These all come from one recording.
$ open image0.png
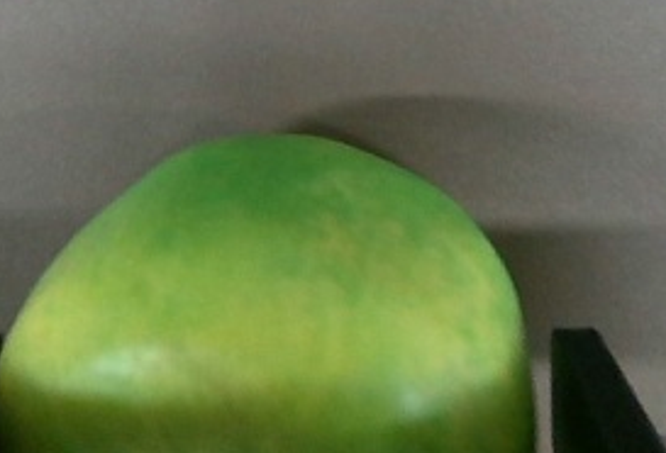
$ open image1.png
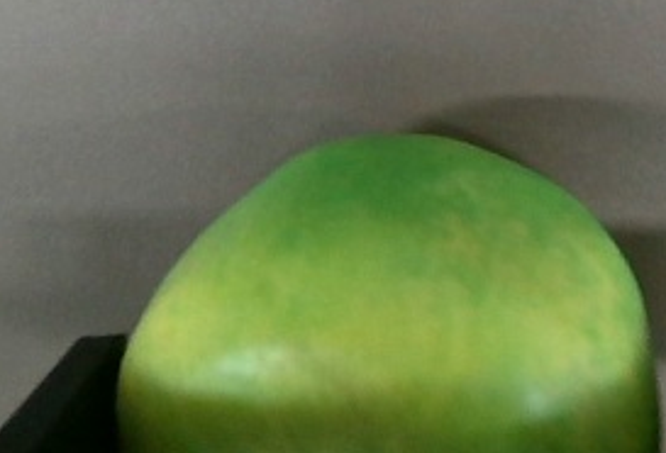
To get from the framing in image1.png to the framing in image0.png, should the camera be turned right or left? right
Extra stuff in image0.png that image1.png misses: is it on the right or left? right
